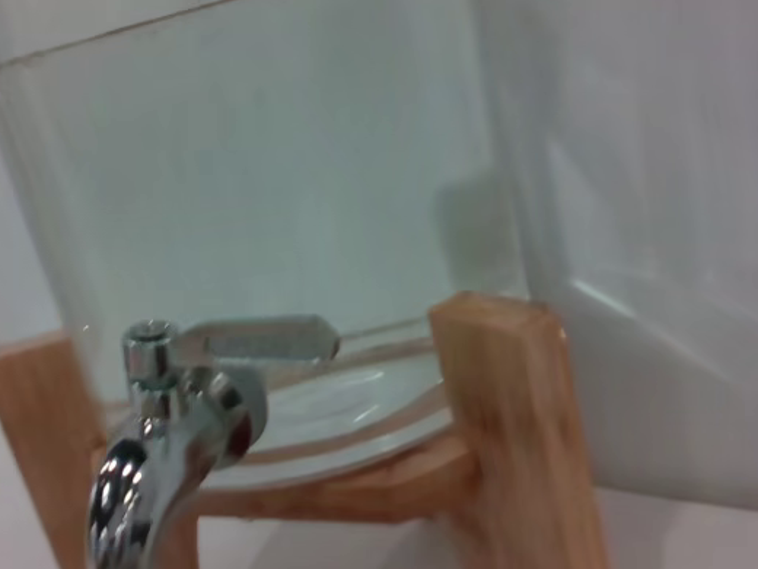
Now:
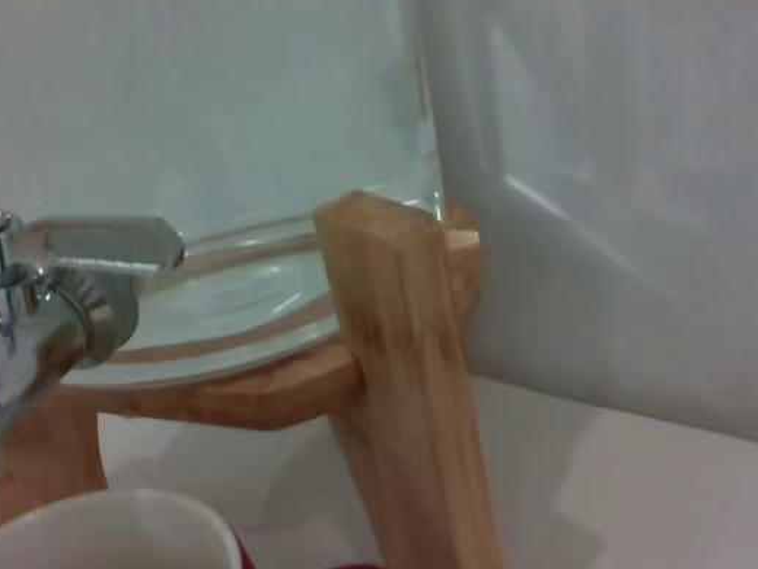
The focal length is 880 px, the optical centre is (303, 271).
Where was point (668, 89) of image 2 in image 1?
[724, 191]
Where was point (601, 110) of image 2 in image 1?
[661, 213]
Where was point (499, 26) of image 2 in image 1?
[557, 144]
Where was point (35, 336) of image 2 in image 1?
[185, 437]
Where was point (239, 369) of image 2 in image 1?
[361, 465]
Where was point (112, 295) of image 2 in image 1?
[247, 395]
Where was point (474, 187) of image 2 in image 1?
[540, 292]
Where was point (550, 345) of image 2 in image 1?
[627, 442]
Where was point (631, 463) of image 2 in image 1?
[725, 553]
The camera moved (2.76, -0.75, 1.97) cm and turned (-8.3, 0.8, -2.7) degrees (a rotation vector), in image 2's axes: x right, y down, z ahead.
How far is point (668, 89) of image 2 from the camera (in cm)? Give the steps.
Same point in image 1: (724, 191)
Lens distortion: small
Corrected for the turn = (724, 191) rotated by (8.3, -0.8, 2.7) degrees = (725, 81)
Shift in x = 725 - 668 = 57 px
Pixels from centre = 725 - 303 = 422 px
Depth = (focal length * move right - pixels from centre * move ahead) / shift = (880 * 2.76 - 422 * 1.97) / 57 = (2428.8 - 831.34) / 57 = 1597.46 / 57 = 28.0 cm
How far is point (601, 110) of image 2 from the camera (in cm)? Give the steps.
Same point in image 1: (661, 213)
Lens distortion: small
Corrected for the turn = (661, 213) rotated by (8.3, -0.8, 2.7) degrees = (659, 101)
Shift in x = 659 - 601 = 58 px
Pixels from centre = 659 - 303 = 356 px
Depth = (focal length * move right - pixels from centre * move ahead) / shift = (880 * 2.76 - 356 * 1.97) / 58 = (2428.8 - 701.32) / 58 = 1727.48 / 58 = 29.8 cm
